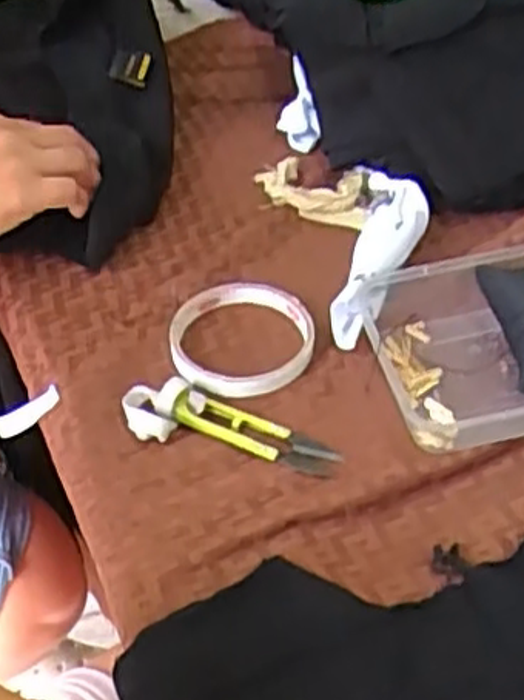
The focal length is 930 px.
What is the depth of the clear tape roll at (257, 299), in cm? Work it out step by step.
Edges: (168, 340), (315, 340)
Physical size ≈ 8.8 cm
Apparent size = 315 - 168 = 147 px
Depth = focal length * physical size / apparent size = 930 * 8.8 / 147 = 55.7 cm
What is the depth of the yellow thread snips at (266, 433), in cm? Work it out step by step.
Edges: (175, 403), (332, 468)
Physical size ≈ 9.4 cm
Apparent size = sqrt((332 - 175)^2 + (468 - 403)^2) = 170 px
Depth = focal length * physical size / apparent size = 930 * 9.4 / 170 = 51.4 cm
